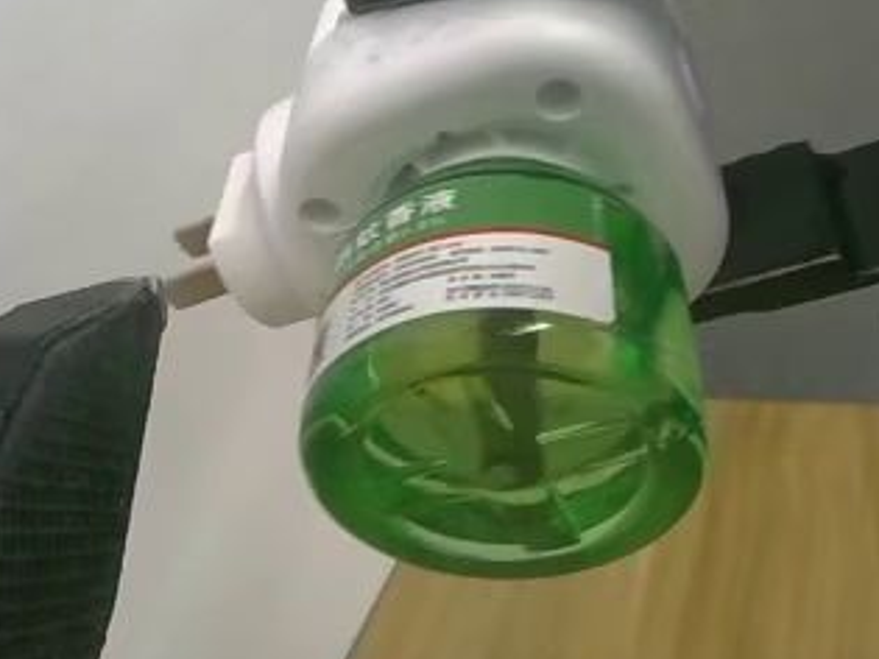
Question: I need the width of the green liquid bottle at (553, 369). Round it. Write numbers in words.
Answer: Four centimetres

Question: Where along the depth axis is the green liquid bottle at (553, 369), counting from the camera? Round it. Write numbers in words.
Answer: Eleven centimetres

